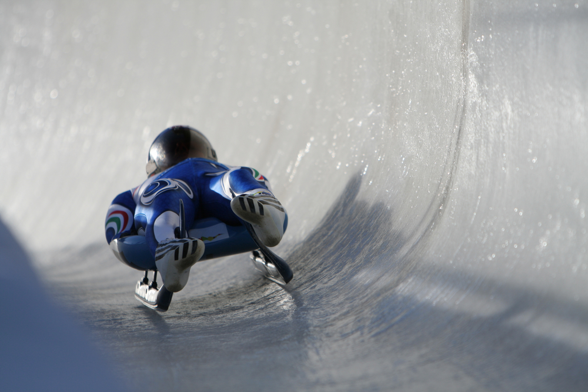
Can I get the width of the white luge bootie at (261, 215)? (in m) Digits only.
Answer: 0.11
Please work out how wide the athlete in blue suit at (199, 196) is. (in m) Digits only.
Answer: 0.57
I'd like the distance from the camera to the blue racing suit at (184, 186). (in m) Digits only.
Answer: 2.35
